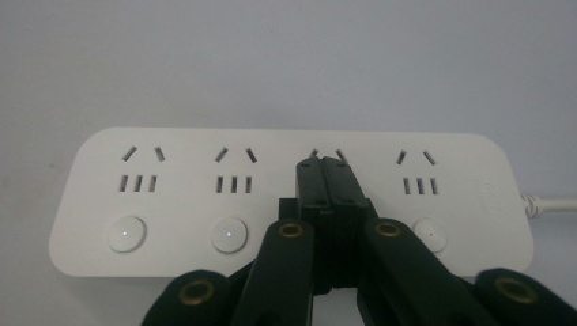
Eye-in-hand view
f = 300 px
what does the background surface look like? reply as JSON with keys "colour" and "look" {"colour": "pale grey", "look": "plain"}
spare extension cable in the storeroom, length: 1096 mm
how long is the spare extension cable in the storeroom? 1096 mm
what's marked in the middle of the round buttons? a small dot
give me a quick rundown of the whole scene A white power strip with several outlets and round buttons runs across the view, its cable leaving on the right. A dark gripper reaches in from the bottom with its jaws together, covering part of the strip.
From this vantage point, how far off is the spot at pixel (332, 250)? about 7.6 cm
